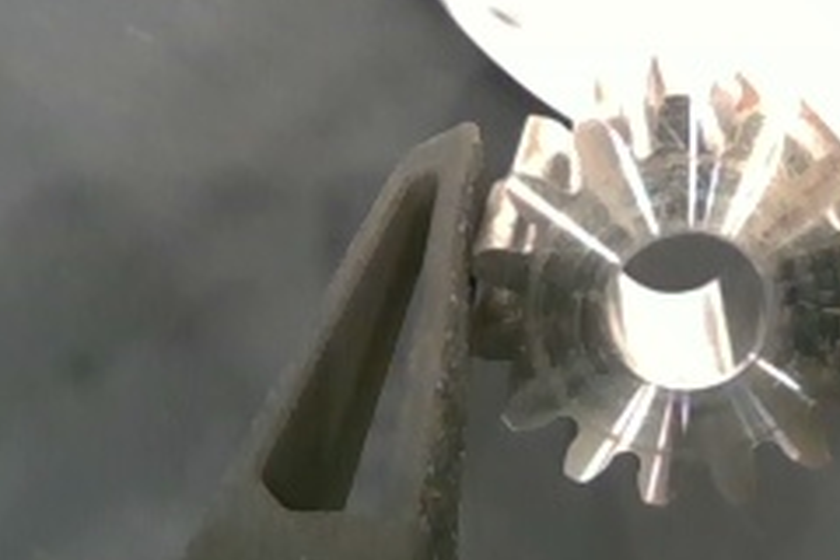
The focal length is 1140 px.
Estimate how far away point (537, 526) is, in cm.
22.4
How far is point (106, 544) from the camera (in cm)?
23.2
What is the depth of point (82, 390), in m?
0.223
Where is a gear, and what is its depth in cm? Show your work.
Location: (687, 225)
Opposite edges: (689, 96), (689, 456)
Size in pixels = 456 - 96 = 360 px
True size ~ 3.4 cm
Distance from the camera = focal length * true size / size in pixels = 1140 * 3.4 / 360 = 10.8 cm
